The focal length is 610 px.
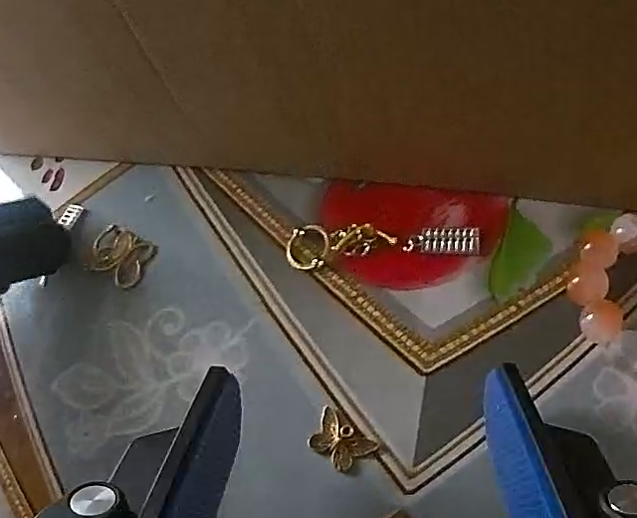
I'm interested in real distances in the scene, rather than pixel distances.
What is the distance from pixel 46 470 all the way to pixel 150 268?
0.214ft

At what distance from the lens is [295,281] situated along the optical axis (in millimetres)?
158

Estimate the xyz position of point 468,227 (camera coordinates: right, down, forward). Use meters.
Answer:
(0.038, -0.008, 0.152)

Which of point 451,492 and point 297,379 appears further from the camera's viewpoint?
point 297,379

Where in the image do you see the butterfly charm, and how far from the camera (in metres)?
(341, 438), 0.132 metres

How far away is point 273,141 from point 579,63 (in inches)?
3.30

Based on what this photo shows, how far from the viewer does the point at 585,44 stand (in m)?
0.100

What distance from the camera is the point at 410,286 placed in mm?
148

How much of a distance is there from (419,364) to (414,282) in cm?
2.1

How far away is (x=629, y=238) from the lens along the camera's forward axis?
5.10 inches

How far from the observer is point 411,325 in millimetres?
143

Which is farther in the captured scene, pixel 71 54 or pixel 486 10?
pixel 71 54

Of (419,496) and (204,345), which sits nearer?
(419,496)

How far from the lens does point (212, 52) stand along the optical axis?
5.33 inches

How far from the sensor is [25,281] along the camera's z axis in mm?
185

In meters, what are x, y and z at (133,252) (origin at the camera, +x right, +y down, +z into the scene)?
(-0.055, -0.002, 0.177)

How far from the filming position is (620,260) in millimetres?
134

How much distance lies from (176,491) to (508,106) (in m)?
0.098
